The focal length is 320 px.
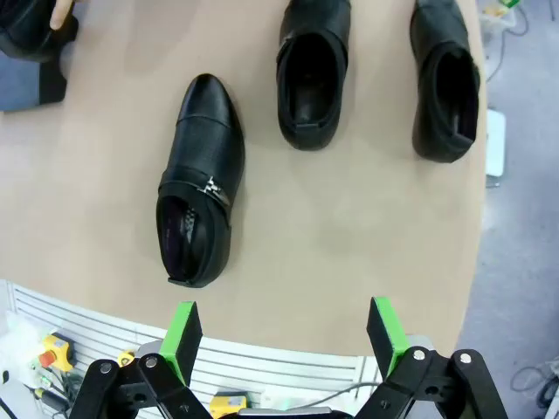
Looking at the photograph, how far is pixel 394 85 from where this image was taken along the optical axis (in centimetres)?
38.5

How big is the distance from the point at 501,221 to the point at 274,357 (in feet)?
3.92

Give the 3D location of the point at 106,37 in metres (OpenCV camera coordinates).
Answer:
(-0.297, -0.304, 0.427)

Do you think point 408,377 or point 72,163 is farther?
point 72,163

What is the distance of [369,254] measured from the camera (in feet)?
1.35

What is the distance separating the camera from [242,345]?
59.3cm

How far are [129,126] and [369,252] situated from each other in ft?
1.30

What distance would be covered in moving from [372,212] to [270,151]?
0.515 ft

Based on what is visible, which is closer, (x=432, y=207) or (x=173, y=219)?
(x=173, y=219)

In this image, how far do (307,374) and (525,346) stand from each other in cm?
143.6

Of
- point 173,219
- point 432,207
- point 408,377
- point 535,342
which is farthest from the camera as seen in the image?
point 535,342

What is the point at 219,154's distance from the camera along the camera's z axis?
380 millimetres

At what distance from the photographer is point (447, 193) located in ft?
1.28

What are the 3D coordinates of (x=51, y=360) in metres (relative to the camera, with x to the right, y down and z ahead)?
(-0.574, 0.369, 0.589)

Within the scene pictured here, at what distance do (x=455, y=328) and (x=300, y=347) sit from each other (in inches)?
9.35

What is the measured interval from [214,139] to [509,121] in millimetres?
1391

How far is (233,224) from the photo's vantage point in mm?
431

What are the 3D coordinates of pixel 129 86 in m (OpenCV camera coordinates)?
(-0.235, -0.199, 0.431)

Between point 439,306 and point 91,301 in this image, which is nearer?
point 439,306

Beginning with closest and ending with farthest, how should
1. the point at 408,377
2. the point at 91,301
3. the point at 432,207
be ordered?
the point at 408,377, the point at 432,207, the point at 91,301

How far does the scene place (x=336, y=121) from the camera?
0.34m

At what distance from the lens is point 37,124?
1.516 feet

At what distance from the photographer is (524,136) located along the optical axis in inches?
44.47
